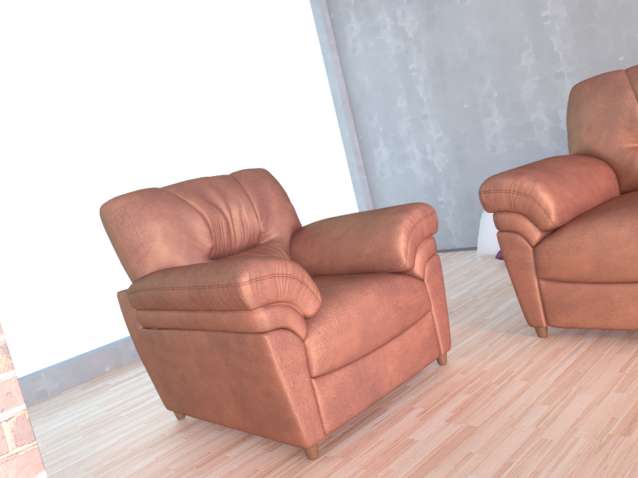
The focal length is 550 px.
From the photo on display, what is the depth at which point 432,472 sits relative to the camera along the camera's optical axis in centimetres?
141

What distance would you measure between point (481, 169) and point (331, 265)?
226 cm

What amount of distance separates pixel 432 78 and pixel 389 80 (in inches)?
16.1

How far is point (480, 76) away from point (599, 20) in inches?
32.3

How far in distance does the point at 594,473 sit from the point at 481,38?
3.22m

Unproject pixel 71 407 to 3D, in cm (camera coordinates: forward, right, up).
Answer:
(269, -120, -82)

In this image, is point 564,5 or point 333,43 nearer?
point 564,5

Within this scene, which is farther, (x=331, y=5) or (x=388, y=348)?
(x=331, y=5)

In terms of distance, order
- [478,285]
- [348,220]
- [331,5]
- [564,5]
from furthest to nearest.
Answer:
1. [331,5]
2. [564,5]
3. [478,285]
4. [348,220]

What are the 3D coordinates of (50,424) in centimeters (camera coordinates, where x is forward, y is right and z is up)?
(252, -123, -85)

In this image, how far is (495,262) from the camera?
3612 mm

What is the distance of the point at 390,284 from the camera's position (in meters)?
1.88

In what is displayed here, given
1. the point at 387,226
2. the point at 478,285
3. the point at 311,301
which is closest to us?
the point at 311,301

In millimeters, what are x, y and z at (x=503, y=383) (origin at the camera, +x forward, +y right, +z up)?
(1823, 608, -476)

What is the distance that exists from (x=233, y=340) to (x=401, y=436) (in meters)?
0.57

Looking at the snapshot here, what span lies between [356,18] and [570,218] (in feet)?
10.1

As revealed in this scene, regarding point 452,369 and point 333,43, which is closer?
point 452,369

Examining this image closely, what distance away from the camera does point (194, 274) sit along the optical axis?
64.8 inches

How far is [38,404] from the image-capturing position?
2.88 m

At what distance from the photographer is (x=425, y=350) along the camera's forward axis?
6.50ft

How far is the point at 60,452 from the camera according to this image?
7.06ft

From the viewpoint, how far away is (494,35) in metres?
3.73

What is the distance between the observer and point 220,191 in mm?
2301
